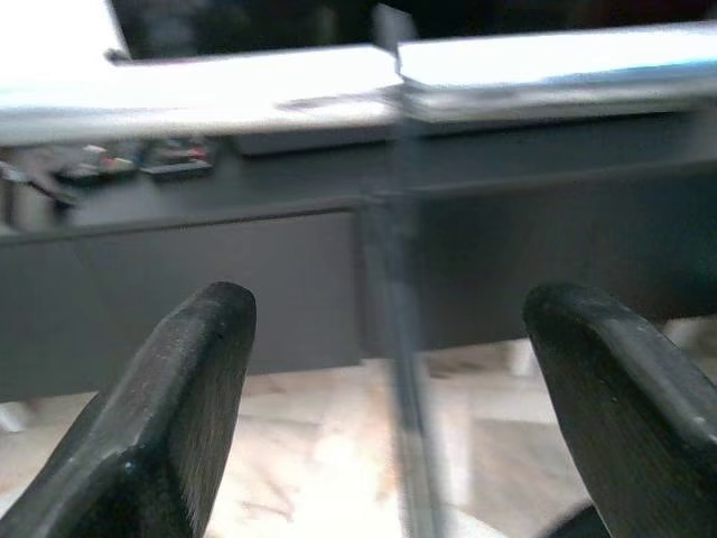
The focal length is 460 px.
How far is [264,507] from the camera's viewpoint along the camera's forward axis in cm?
80.6

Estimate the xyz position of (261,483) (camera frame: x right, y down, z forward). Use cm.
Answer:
(-19.2, 40.3, 83.6)

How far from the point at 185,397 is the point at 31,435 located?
1.122 metres

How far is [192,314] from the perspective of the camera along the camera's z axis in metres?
0.076

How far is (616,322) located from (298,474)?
878 mm

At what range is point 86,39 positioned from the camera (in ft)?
2.664

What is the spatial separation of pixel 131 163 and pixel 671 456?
74.1cm

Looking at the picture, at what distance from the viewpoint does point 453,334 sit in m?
0.764

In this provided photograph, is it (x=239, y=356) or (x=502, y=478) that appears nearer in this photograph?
(x=239, y=356)

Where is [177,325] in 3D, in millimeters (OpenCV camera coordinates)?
(-30, 9, 72)

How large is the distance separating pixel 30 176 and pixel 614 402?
0.756 metres

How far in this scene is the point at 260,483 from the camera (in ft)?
2.742

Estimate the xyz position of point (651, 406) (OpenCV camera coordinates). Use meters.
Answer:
(0.038, 0.019, 0.061)

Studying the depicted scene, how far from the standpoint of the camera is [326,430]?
913mm

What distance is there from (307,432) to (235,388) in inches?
34.94

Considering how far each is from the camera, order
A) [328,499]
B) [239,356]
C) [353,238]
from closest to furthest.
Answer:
[239,356]
[353,238]
[328,499]

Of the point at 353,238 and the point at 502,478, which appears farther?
the point at 502,478

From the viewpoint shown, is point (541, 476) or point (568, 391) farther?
point (541, 476)

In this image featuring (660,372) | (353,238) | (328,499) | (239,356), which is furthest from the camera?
(328,499)

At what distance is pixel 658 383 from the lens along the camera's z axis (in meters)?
0.061

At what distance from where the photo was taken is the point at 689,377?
6.1cm

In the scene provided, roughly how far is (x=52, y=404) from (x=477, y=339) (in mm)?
910

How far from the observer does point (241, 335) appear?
0.088 meters
